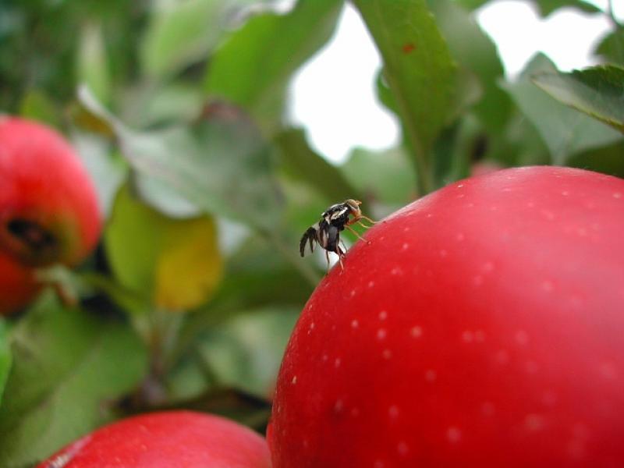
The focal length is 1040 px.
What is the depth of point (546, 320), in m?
0.177
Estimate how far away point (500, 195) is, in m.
0.196
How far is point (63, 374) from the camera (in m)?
0.267
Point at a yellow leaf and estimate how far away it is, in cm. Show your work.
Location: (187, 264)
Endpoints: (175, 310), (200, 218)
Size in pixels = √((200 − 175)² + (310 − 218)²) = 95 px
True size ≈ 2.7 cm
Depth = focal length × true size ÷ size in pixels = 1040 × 2.7 ÷ 95 = 29.6 cm
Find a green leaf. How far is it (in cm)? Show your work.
Location: (207, 162)
Endpoints: (82, 101), (278, 195)
Size in pixels = √((278 − 82)² + (195 − 101)²) = 217 px
True size ≈ 6.0 cm
Depth = focal length × true size ÷ size in pixels = 1040 × 6.0 ÷ 217 = 28.8 cm
